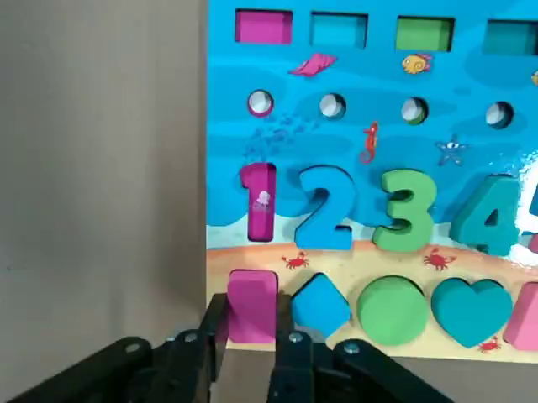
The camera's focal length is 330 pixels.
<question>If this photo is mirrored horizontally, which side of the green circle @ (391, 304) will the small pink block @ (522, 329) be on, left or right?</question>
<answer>Left</answer>
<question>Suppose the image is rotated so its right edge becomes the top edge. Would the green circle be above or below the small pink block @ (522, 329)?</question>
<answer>Below</answer>
